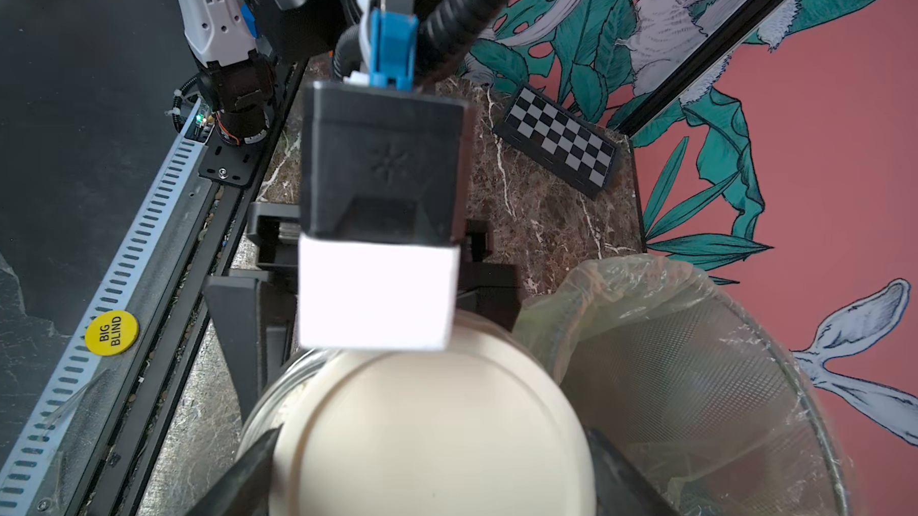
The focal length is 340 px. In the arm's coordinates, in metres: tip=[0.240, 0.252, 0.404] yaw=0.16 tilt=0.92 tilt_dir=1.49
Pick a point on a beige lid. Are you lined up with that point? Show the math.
Beige lid: pixel (433, 447)
Where the gripper would land if it went straight down: (429, 444)
Offset right in the picture ≈ -0.004 m
Offset up in the picture ≈ 0.001 m
Picture right, in the arm's axes = (cos(yaw), sin(yaw)) = (cos(0.16), sin(0.16)) = (0.987, 0.159)
Picture up, in the arm's axes = (-sin(yaw), cos(yaw)) = (-0.159, 0.987)
Move = offset right * picture right + offset up * picture up = -0.004 * (0.987, 0.159) + 0.001 * (-0.159, 0.987) = (-0.004, 0.000) m
Goal = tip + move = (0.240, 0.252) + (-0.004, 0.000) = (0.236, 0.252) m
Length of the move = sqrt((-0.004)^2 + 0.000^2) = 0.004 m
Lined up (within 0.02 m)? 0.004 < 0.02, so yes
